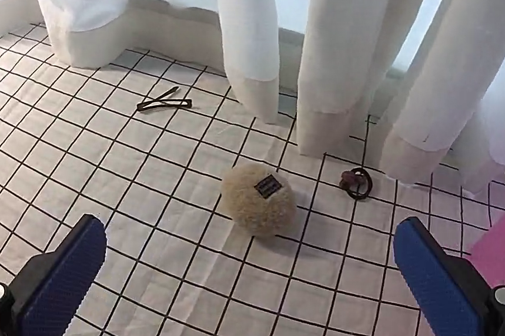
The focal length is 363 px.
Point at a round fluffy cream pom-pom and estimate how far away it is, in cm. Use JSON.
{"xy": [259, 208], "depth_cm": 32.1}
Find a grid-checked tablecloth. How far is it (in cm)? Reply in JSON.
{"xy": [16, 171], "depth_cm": 35.8}
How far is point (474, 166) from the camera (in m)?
0.38
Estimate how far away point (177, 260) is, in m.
0.32
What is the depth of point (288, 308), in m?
0.30
